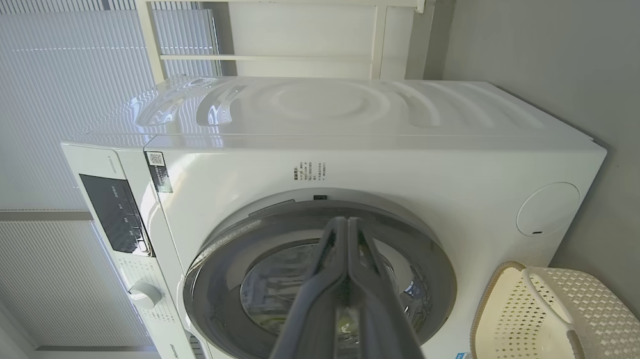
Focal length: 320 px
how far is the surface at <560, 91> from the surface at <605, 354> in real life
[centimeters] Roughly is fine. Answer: 45
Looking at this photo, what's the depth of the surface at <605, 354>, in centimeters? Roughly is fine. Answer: 34
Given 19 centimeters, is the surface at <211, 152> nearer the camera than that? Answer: no
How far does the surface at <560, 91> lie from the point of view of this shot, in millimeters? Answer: 555
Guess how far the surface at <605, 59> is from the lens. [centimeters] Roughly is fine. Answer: 46
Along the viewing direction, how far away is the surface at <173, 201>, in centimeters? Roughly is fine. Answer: 46
